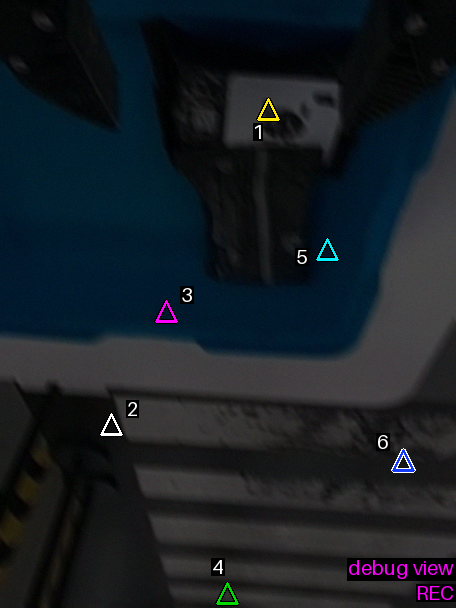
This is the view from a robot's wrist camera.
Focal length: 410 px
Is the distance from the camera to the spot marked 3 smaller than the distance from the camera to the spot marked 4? yes
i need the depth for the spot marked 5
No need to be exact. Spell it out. twelve inches
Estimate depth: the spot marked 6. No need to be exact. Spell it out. eighty-seven inches
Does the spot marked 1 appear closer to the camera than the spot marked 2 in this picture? yes
